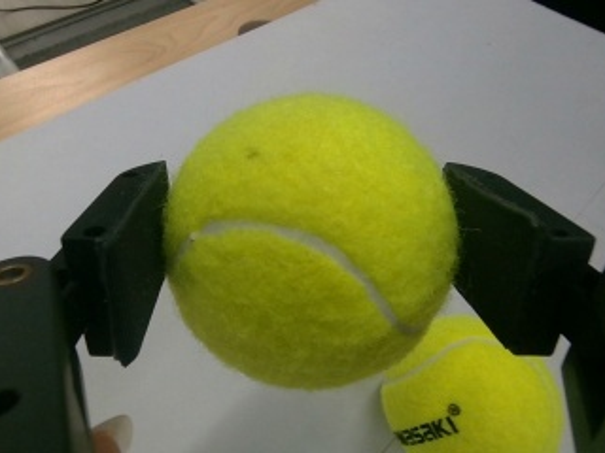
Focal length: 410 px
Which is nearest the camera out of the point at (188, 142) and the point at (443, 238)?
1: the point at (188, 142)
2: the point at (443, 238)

2

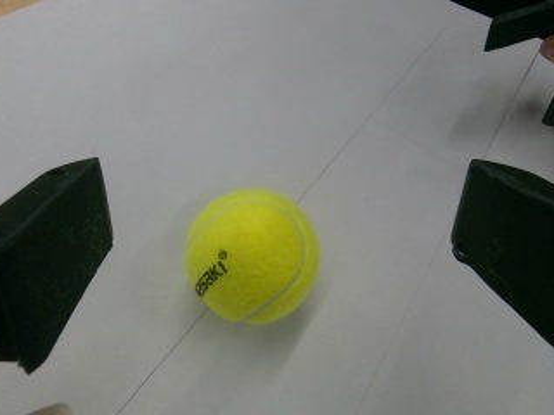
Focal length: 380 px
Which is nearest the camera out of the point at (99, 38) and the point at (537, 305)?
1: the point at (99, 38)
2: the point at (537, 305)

2

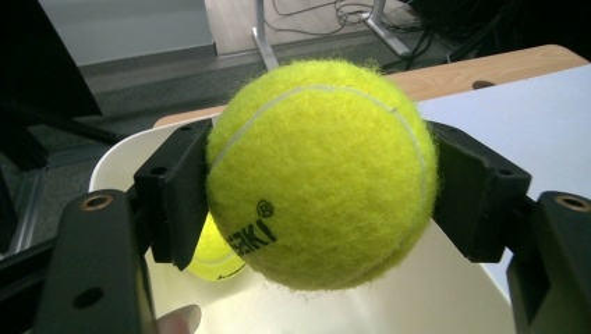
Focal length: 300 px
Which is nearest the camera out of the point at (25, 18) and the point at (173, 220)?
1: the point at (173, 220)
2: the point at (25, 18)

1

